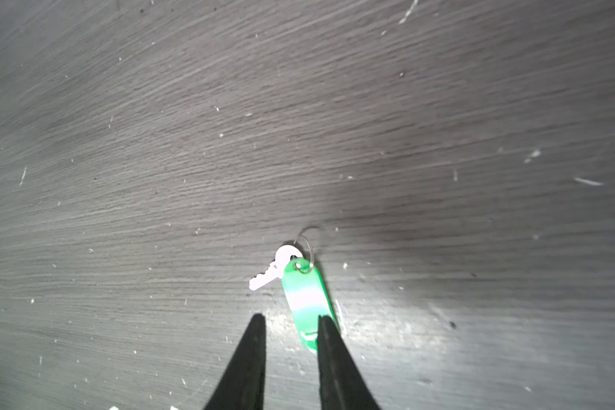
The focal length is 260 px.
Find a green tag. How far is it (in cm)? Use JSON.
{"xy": [302, 284], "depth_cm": 13.8}
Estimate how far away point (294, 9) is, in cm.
13.1
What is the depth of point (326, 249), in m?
0.134
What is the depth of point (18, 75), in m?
0.240
